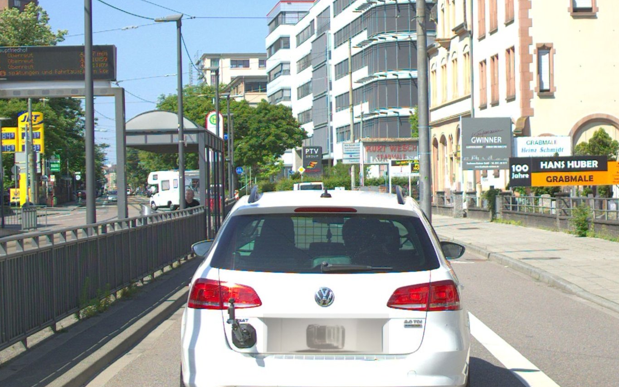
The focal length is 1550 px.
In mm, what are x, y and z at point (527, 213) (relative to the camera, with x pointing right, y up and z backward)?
(6991, -642, -49822)

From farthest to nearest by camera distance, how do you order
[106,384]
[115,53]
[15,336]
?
[115,53]
[15,336]
[106,384]

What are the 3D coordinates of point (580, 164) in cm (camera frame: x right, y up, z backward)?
(927, 97, -5306)

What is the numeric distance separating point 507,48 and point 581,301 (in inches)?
2097

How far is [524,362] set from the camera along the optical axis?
512 inches

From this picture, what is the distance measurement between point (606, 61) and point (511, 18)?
6061mm

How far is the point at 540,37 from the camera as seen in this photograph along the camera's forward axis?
2577 inches

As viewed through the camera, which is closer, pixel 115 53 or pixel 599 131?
pixel 115 53

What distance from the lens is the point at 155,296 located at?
1928 centimetres

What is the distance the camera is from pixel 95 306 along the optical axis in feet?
53.6

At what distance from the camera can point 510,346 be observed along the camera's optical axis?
14253 mm

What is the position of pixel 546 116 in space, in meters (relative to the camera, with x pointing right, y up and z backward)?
(10.11, 3.25, -66.07)

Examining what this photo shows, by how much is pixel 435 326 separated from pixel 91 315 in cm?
842

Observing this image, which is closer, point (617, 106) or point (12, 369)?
point (12, 369)

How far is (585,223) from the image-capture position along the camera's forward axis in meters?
38.3

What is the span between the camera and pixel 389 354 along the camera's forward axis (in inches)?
324

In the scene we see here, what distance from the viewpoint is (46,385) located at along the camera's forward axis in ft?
35.6

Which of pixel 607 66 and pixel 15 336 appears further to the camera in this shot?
pixel 607 66

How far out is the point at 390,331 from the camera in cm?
823

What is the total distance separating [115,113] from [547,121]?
161 feet

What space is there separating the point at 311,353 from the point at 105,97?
10.7m

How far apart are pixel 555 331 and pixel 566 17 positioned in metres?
51.8

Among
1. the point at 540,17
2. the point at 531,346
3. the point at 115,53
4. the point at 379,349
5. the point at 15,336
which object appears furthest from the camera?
the point at 540,17
